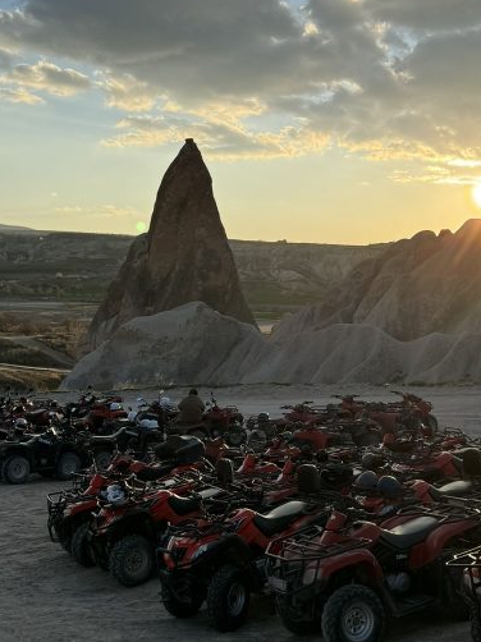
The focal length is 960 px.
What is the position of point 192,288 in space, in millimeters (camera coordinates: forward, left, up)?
(67204, 3275, 2305)

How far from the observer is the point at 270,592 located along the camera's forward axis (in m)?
9.34

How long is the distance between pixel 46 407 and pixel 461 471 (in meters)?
16.1

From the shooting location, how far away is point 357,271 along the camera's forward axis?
76362 millimetres

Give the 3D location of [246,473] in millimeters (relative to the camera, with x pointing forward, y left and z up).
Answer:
(13659, -100, -2093)

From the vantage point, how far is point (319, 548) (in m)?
9.01

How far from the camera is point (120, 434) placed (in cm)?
2079

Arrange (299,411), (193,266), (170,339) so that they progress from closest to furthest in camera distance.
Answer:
(299,411) → (170,339) → (193,266)

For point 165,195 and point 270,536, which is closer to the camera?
point 270,536

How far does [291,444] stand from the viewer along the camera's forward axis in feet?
57.8

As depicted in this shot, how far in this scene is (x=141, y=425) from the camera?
20876 millimetres

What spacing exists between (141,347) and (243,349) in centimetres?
578

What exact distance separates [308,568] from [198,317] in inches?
1888

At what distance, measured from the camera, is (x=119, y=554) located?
1212 cm

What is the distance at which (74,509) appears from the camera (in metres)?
13.1

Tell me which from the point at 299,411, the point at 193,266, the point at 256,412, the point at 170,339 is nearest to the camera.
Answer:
the point at 299,411

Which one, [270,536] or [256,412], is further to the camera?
[256,412]

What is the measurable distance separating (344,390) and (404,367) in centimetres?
756

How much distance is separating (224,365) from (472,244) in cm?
2620

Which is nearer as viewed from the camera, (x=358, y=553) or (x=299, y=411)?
(x=358, y=553)

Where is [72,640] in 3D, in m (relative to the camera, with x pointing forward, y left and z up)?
(10.02, 1.62, -3.10)

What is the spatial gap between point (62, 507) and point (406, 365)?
3775 cm

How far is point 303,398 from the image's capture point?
129 feet
